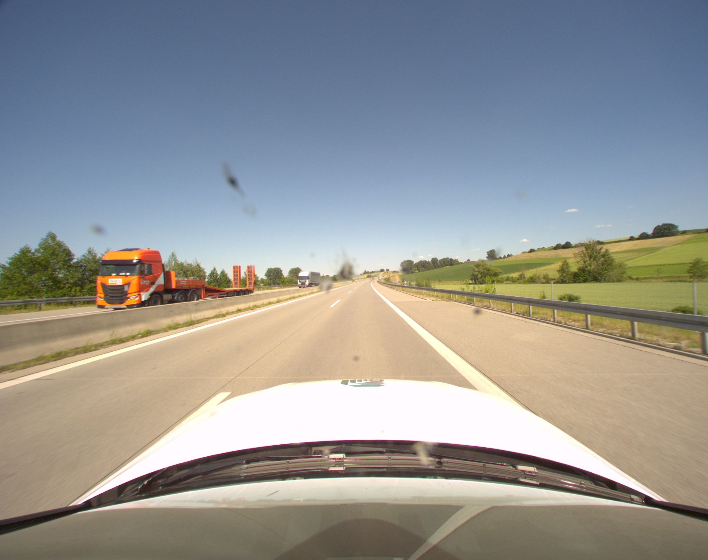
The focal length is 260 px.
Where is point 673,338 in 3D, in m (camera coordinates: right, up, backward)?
(7.60, -1.42, -6.40)

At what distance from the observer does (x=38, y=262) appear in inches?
806

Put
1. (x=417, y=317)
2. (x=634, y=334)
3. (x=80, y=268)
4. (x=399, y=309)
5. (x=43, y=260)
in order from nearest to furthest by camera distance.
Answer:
(x=634, y=334)
(x=417, y=317)
(x=399, y=309)
(x=43, y=260)
(x=80, y=268)

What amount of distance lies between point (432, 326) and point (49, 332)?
9.66 m

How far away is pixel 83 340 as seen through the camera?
629 cm

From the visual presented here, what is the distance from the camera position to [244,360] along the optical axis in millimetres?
5163

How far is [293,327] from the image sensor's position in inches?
347

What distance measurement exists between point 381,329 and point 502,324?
4103 millimetres

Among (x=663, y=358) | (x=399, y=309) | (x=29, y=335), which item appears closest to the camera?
(x=663, y=358)

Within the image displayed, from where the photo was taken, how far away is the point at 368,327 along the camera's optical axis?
8.76m

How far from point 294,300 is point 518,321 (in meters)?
17.0

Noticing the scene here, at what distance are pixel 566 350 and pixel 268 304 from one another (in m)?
16.1

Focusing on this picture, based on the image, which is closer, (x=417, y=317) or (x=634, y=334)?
(x=634, y=334)

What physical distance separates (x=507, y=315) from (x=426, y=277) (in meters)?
44.8

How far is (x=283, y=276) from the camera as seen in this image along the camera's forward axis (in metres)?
78.7

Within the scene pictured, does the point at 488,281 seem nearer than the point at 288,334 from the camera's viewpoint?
No

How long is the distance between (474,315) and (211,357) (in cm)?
970

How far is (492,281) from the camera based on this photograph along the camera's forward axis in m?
26.9

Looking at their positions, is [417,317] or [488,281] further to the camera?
[488,281]

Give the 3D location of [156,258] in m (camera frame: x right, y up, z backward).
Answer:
(-13.13, 1.25, -17.18)

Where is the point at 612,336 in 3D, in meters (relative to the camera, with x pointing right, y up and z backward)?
(6.46, -1.46, -6.76)

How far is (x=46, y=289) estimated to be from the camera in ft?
73.5

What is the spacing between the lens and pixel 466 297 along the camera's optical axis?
17.6 m
